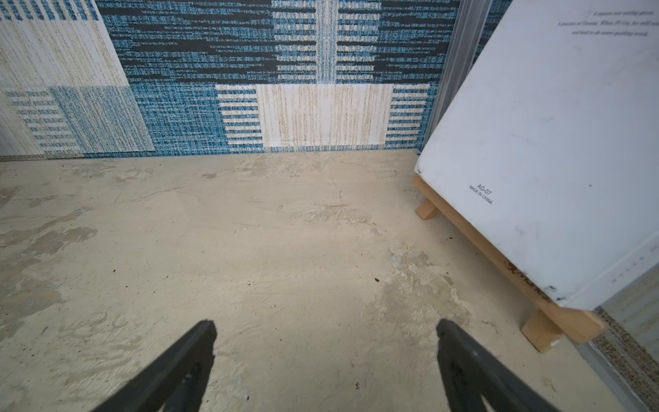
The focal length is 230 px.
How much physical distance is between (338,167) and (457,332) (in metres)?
0.342

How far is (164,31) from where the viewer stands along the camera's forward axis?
1.190 feet

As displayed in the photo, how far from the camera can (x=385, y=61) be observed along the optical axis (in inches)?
16.31

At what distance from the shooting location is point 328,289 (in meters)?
0.230

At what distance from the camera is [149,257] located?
0.832ft

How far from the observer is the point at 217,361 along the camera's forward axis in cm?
18.0

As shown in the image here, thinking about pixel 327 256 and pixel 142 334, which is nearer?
pixel 142 334

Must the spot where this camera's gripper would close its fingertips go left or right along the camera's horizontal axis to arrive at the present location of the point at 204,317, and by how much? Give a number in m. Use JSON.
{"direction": "left", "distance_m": 0.109}

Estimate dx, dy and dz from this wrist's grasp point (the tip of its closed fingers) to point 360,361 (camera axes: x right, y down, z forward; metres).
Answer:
(0.027, 0.065, 0.087)

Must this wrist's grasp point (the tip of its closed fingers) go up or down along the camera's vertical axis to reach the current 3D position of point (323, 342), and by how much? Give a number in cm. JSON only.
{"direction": "down", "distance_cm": 5.6}

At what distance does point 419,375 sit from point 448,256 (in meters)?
0.131

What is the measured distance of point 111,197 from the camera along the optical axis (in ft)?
1.089

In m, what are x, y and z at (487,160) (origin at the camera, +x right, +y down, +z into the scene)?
(0.140, -0.035, 0.199)

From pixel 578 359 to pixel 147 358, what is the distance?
34.6 cm

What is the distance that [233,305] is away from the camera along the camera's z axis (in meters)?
0.215

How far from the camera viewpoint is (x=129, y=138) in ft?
1.457

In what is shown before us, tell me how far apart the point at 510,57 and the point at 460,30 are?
0.823 feet

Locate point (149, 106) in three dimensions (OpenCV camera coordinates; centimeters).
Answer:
(-32.1, -16.5, 41.8)

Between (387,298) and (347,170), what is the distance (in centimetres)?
23.1

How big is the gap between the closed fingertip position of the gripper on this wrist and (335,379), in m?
0.106

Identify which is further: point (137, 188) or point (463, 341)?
point (137, 188)

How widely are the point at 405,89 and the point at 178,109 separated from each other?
1.398ft

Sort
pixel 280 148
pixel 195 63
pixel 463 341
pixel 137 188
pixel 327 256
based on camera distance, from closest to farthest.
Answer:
pixel 463 341, pixel 327 256, pixel 137 188, pixel 195 63, pixel 280 148

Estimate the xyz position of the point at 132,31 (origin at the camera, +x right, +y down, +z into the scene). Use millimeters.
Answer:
(-302, -252, 359)

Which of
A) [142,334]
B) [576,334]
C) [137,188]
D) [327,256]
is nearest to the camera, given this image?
[576,334]

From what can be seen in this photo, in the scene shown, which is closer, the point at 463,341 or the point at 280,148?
the point at 463,341

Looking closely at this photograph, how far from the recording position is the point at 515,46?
19.3 cm
